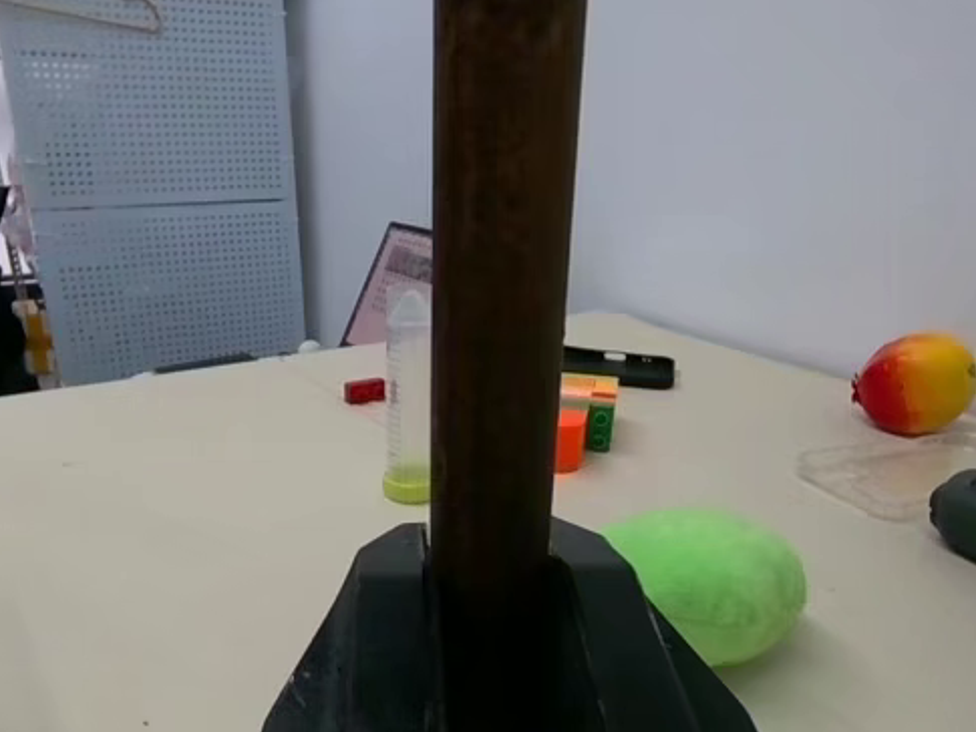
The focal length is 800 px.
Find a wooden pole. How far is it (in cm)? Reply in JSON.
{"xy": [510, 47], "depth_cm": 6.3}
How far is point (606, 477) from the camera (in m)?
0.498
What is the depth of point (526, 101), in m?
0.064
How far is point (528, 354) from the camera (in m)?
0.072
